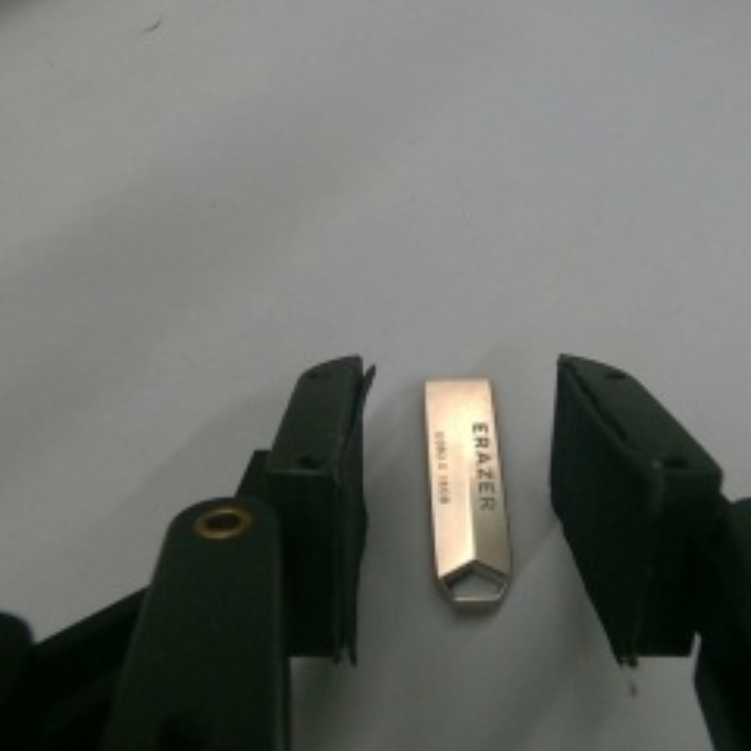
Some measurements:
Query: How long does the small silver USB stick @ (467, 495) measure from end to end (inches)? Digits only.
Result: 1.5
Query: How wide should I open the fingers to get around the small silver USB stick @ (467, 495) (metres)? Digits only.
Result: 0.012
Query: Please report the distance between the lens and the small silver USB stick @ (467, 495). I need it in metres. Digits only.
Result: 0.110
